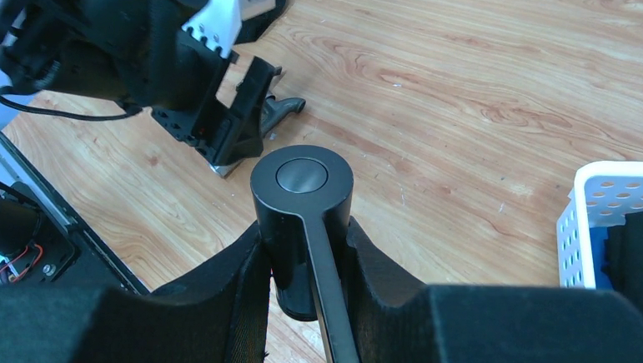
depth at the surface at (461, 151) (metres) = 0.361
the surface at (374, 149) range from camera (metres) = 0.392
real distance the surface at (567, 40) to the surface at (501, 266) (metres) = 0.261
